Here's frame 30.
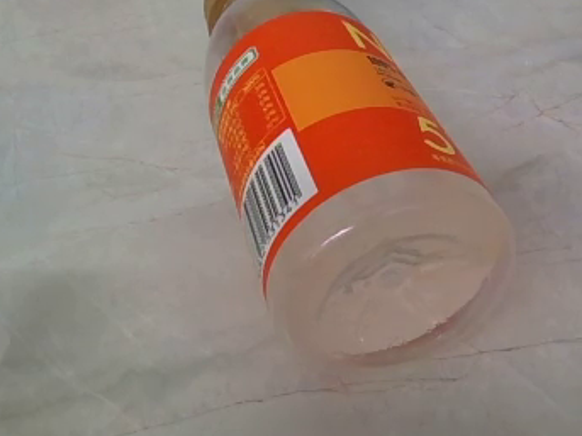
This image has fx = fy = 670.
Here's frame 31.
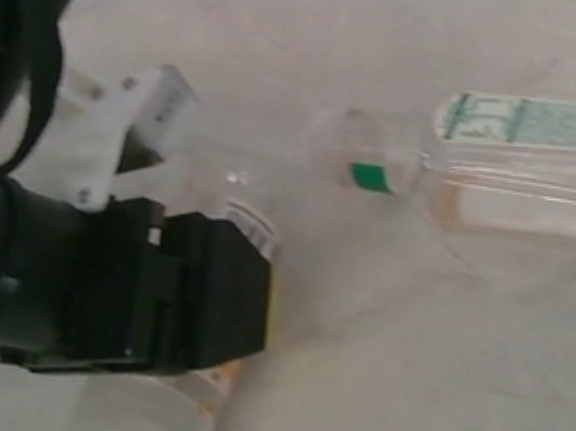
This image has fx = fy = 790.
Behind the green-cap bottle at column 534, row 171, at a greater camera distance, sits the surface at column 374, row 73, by 15 cm.
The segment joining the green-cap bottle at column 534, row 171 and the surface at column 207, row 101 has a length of 25 cm.
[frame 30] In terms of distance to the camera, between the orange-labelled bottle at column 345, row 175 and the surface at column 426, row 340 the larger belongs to the surface at column 426, row 340.
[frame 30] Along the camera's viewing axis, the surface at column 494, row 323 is 18 cm out.
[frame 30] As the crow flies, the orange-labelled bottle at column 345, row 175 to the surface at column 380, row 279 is 3 cm.
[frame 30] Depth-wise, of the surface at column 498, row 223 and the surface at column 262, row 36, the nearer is the surface at column 498, row 223.
